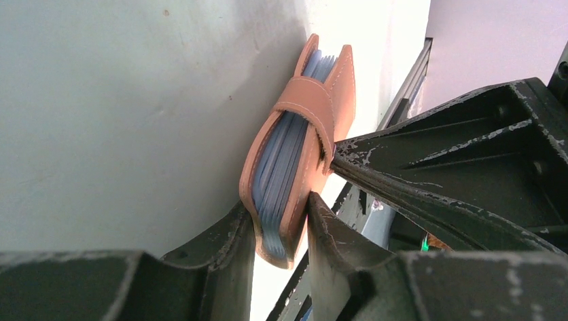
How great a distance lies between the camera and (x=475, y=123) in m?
0.128

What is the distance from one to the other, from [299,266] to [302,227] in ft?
0.388

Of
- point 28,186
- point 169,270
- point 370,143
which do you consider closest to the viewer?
point 169,270

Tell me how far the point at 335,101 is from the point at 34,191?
0.118 metres

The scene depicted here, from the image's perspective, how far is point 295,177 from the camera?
11.7 centimetres

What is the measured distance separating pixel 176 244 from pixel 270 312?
13.0 centimetres

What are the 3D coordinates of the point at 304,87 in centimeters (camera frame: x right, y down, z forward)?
(0.9, -3.1, 12.6)

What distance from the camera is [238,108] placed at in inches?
4.99

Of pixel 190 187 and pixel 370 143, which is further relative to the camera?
pixel 370 143

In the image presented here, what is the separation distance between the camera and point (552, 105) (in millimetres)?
106

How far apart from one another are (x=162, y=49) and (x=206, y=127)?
0.109ft

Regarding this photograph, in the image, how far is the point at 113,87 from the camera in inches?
3.14

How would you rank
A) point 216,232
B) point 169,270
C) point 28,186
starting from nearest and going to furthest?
1. point 169,270
2. point 28,186
3. point 216,232

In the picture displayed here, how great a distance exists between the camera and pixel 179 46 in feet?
0.310

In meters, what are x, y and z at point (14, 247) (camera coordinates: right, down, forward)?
(-0.064, 0.021, 0.069)

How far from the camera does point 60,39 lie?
0.220 feet

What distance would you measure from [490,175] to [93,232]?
0.454 ft

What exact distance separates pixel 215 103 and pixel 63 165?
56 millimetres

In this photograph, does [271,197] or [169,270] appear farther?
[271,197]

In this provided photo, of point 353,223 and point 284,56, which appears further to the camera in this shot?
point 353,223

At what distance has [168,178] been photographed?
10.3 centimetres

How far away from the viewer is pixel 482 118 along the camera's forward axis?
5.03 inches

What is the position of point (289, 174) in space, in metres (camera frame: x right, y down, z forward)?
(0.002, 0.006, 0.120)
